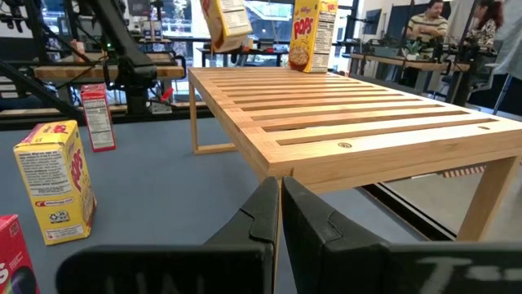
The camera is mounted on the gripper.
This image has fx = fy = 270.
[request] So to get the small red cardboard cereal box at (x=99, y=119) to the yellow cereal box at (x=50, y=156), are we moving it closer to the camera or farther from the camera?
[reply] Closer
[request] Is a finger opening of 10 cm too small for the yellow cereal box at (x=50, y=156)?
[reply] No
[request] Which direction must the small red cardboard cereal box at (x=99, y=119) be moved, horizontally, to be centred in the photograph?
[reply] Right
